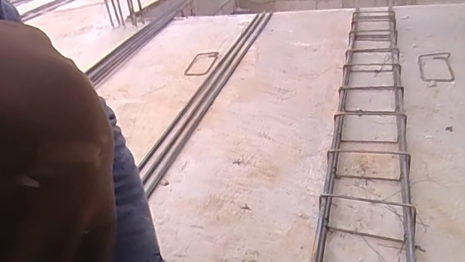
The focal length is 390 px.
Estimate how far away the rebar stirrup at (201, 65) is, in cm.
135.3
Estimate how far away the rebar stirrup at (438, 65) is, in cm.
112.8
